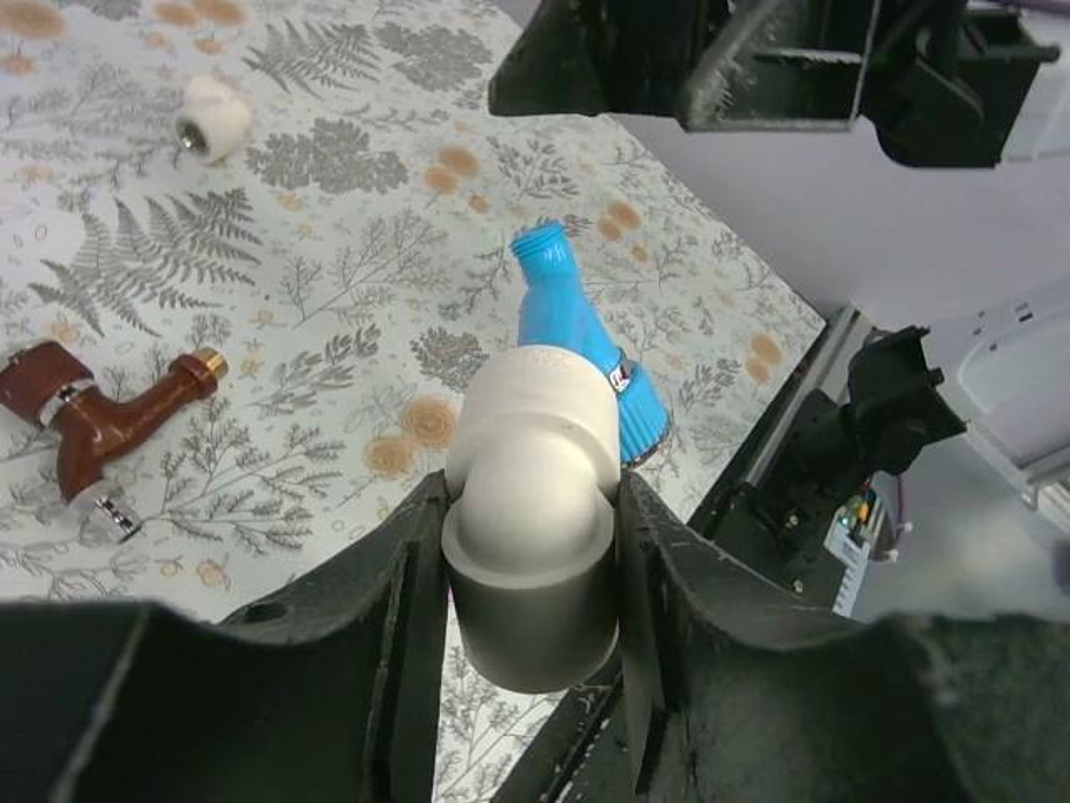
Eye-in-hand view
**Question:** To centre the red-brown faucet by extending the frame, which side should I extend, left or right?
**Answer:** left

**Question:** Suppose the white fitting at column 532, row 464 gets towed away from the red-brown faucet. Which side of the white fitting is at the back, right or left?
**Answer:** left

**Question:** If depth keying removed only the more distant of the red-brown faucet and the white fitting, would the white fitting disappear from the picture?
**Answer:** no

